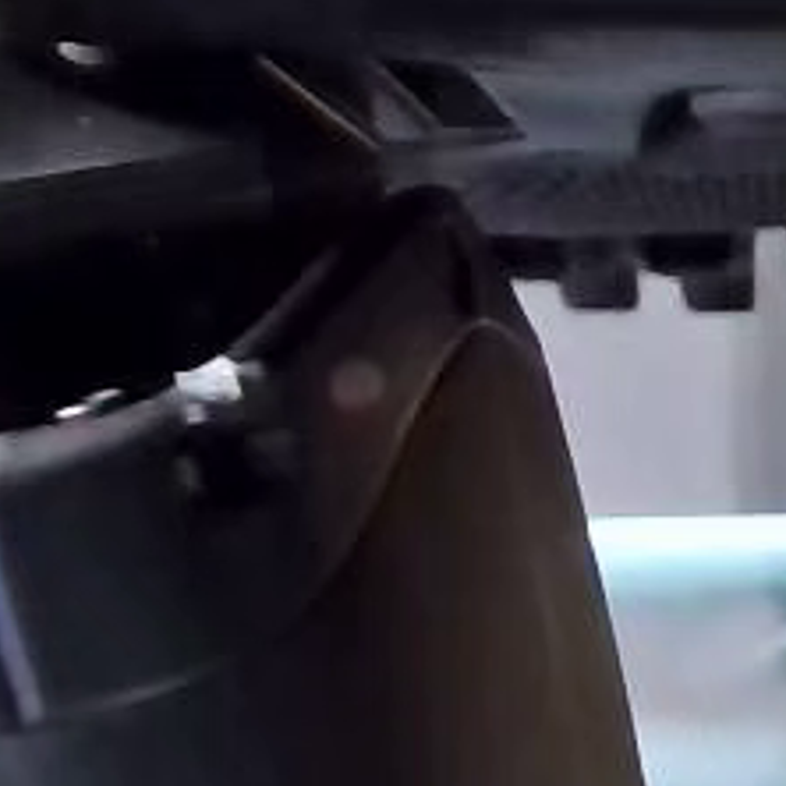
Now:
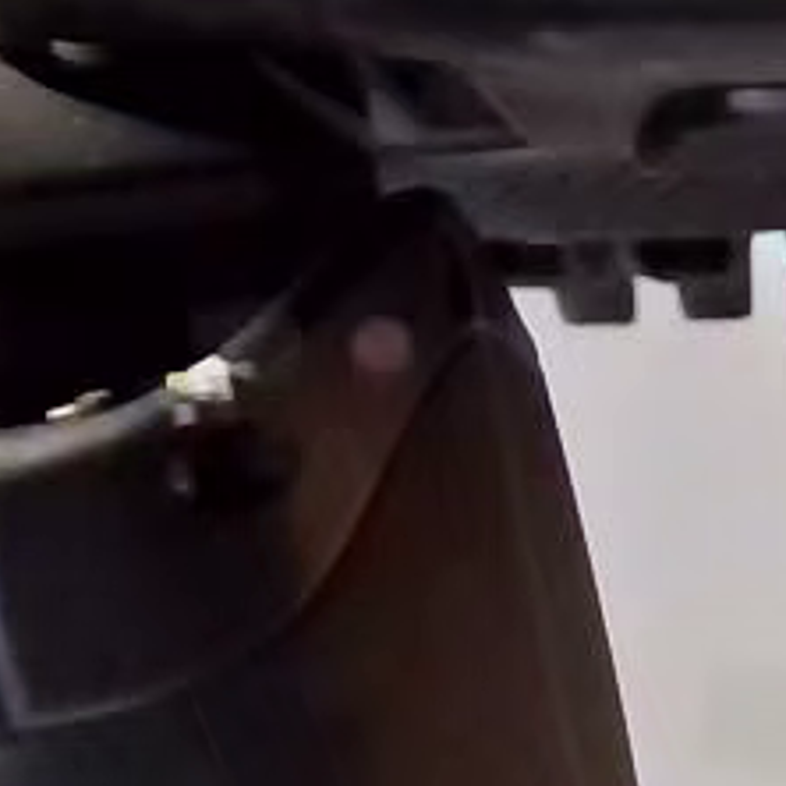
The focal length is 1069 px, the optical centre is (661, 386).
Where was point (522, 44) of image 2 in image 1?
on the gripper
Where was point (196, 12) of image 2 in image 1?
on the gripper
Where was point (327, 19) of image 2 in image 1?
on the gripper
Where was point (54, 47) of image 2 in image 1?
on the gripper
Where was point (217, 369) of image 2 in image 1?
on the gripper
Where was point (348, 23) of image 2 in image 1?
on the gripper
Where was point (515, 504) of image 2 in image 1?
on the gripper
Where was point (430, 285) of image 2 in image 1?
on the gripper
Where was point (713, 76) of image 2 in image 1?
on the gripper
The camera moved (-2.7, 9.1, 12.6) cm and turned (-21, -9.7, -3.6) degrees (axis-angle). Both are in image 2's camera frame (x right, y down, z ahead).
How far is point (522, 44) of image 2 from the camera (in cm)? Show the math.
Match in image 1: it moves with the camera, so can't triangulate
Depth by eye ≈ 6.1 cm
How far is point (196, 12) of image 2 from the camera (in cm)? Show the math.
Match in image 1: it moves with the camera, so can't triangulate
Depth by eye ≈ 6.1 cm
